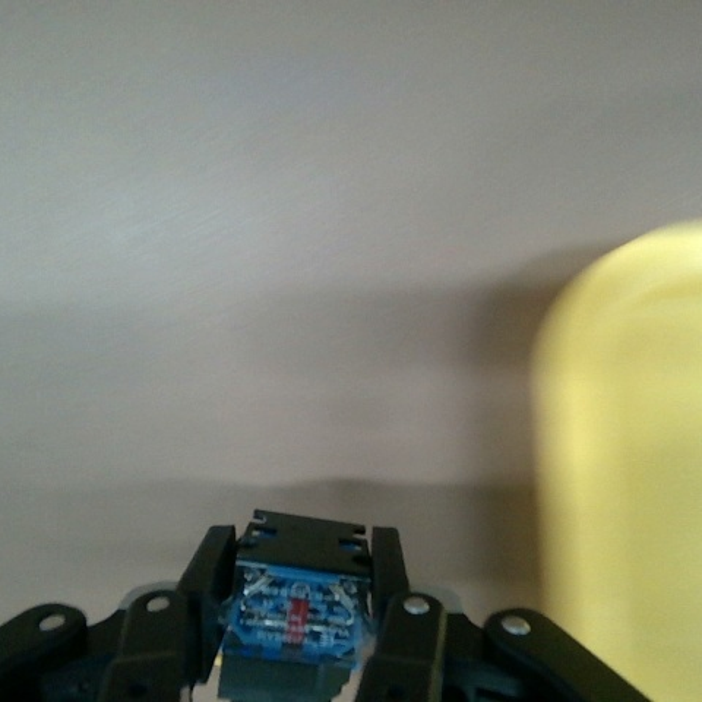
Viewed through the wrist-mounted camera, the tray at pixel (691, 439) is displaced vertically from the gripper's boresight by 3 cm up.
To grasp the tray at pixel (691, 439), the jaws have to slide right.
